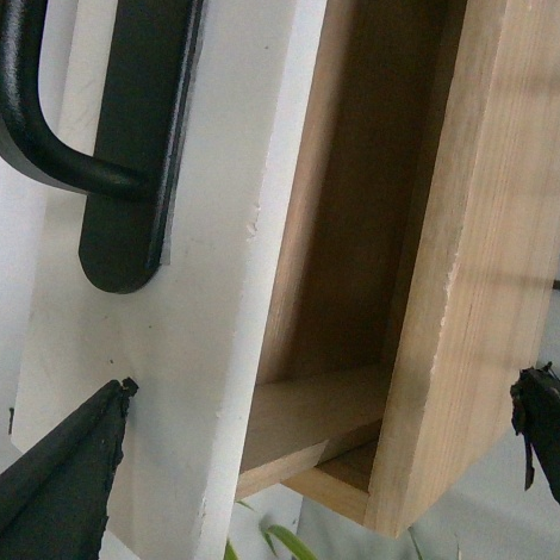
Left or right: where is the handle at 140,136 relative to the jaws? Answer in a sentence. It's left for the handle at 140,136.
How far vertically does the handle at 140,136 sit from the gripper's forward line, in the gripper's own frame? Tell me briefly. Around 0.045 m up, I think.
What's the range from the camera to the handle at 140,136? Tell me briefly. Estimated at 0.102 m.
